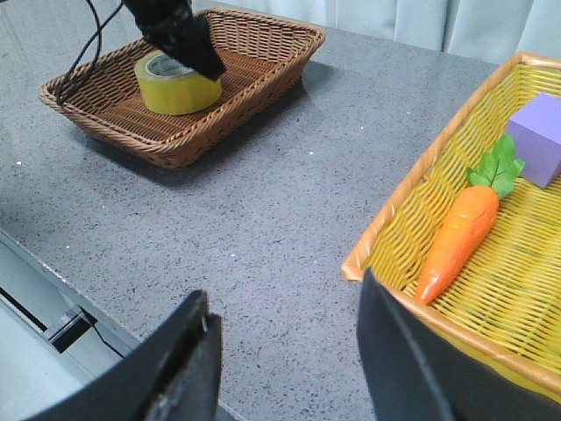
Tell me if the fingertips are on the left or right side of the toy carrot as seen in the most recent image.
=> Left
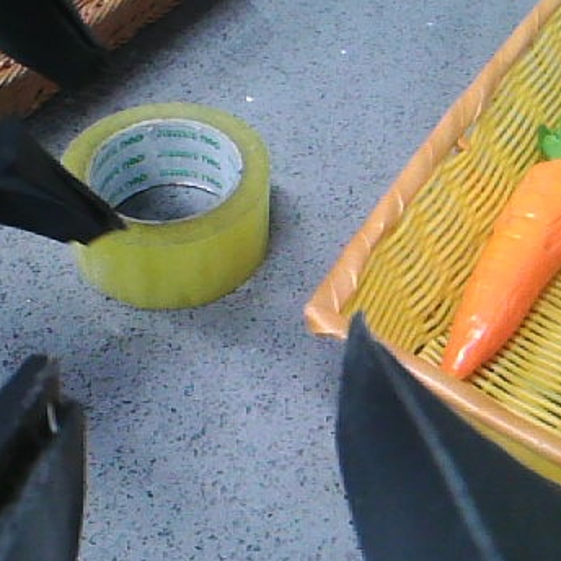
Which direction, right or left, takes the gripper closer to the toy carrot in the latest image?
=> Right
